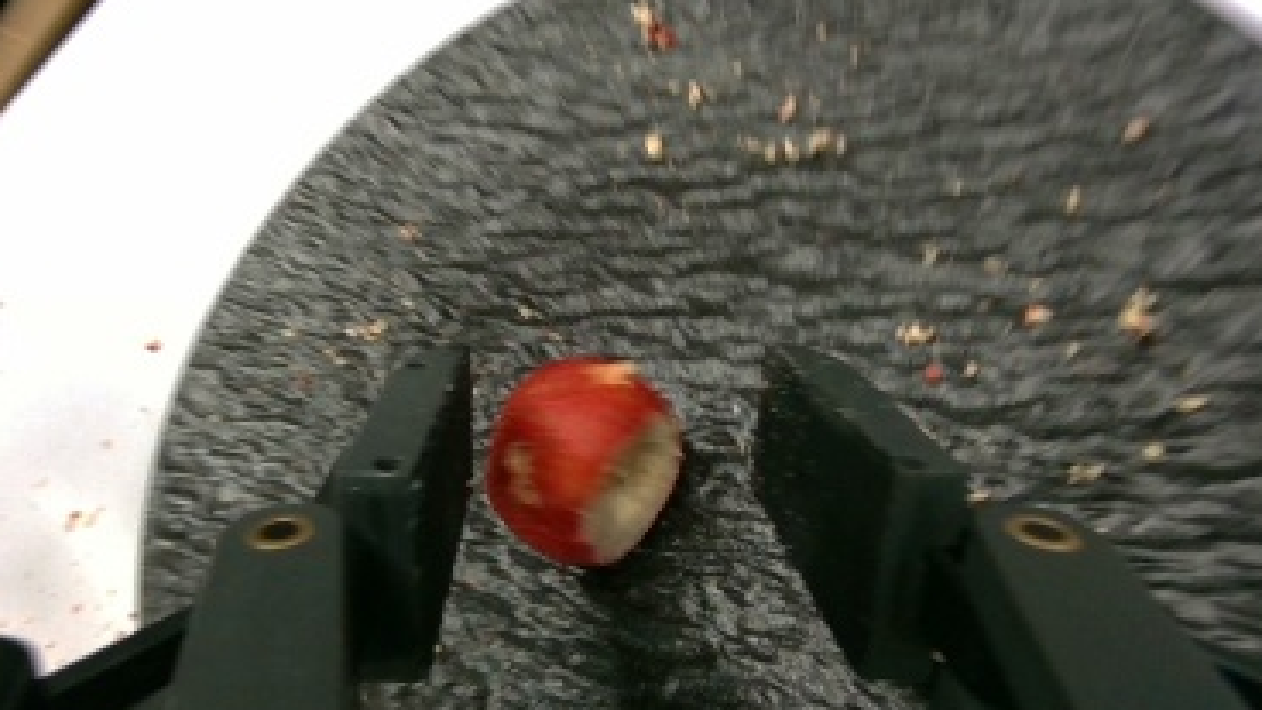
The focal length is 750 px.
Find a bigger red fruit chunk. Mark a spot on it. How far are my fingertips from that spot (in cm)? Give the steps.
Where the fingertips would meet: pixel (616, 386), depth ≈ 11.2 cm
Bigger red fruit chunk: pixel (588, 430), depth ≈ 9.4 cm
Forward = object depth - fingertip depth = 9.4 - 11.2 = -1.8 cm
Right of the fingertips ≈ -0.5 cm
Down from the fingertips ≈ 0.4 cm
Total distance = √(forward² + right² + down²) = √((-1.8)² + (-0.5)² + 0.4²) = 1.9 cm
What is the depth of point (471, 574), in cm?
13.3
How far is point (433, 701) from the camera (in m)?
0.123
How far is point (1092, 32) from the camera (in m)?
0.117
